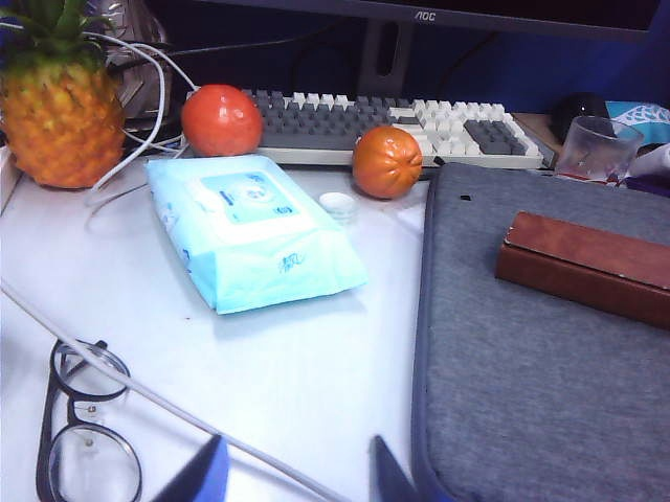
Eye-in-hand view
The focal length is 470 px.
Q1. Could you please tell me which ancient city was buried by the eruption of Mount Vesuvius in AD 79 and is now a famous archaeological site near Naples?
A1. Pompeii

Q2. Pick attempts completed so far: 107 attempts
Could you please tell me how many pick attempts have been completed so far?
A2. 107 attempts

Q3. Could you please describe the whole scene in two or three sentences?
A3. A cluttered white desk holds a pineapple, a light blue soft pack, a pair of dark-framed glasses, and a red and an orange round fruit-like object near a grey and white keyboard. On the right, a reddish-brown case rests on a dark grey fabric-covered item, with a clear cup behind it. The bottom of an AOC monitor is visible at the top, and the gripper's tips show at the lower edge.

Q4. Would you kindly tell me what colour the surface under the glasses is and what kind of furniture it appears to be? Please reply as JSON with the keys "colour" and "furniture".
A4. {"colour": "white", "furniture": "desk"}

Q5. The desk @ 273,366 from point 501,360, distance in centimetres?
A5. 14.8

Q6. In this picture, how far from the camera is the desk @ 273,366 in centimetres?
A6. 30.8

